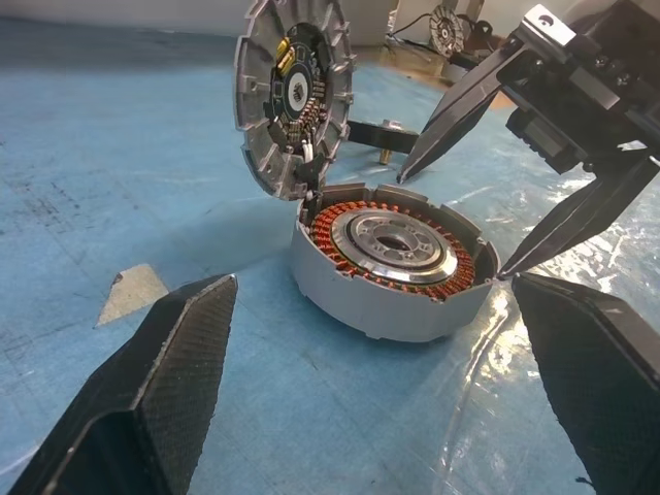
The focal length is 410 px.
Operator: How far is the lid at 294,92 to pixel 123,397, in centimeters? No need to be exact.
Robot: 14 centimeters
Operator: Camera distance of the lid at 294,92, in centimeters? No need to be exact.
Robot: 16 centimeters
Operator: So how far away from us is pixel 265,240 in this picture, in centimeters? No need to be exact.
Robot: 21 centimeters
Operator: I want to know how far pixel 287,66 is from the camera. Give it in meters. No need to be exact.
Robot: 0.15 meters
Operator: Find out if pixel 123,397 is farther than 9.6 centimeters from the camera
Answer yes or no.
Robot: no
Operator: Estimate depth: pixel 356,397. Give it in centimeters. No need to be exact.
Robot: 15 centimeters
